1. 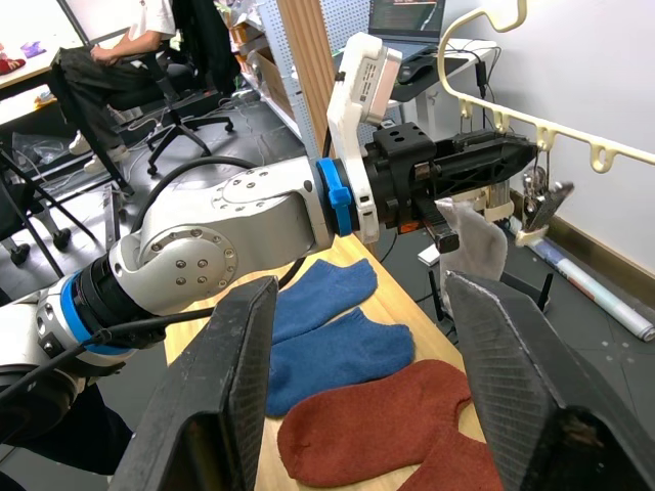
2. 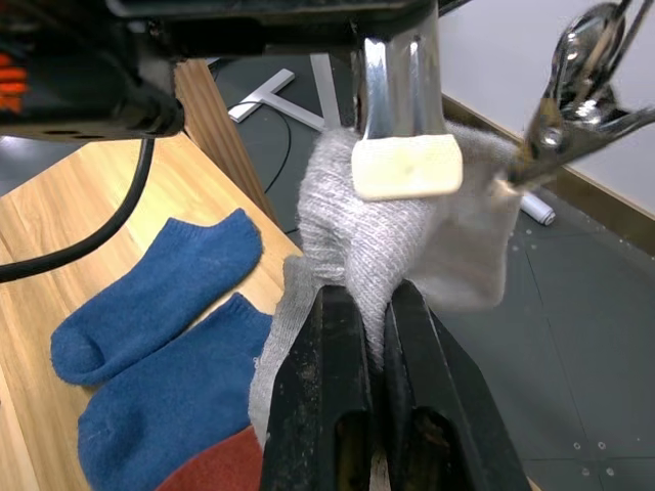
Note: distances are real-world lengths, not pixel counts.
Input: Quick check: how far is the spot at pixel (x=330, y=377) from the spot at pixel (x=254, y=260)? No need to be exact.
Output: 273mm
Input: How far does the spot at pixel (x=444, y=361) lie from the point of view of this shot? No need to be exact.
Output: 66mm
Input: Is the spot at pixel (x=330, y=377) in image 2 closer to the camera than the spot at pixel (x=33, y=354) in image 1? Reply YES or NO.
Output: YES
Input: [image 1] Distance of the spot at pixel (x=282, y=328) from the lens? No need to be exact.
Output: 473mm
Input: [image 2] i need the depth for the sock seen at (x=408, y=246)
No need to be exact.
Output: 82mm
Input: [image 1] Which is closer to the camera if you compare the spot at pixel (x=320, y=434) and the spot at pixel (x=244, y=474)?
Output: the spot at pixel (x=244, y=474)
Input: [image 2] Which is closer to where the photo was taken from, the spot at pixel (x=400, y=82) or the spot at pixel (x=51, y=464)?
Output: the spot at pixel (x=400, y=82)
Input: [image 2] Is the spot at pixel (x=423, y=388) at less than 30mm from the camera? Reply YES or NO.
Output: NO
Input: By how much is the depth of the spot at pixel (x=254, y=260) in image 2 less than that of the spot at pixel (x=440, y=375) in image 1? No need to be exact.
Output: 55mm
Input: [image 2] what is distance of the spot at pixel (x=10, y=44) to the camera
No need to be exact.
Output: 67mm
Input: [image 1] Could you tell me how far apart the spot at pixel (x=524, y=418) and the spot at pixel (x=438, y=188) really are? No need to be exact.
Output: 200mm
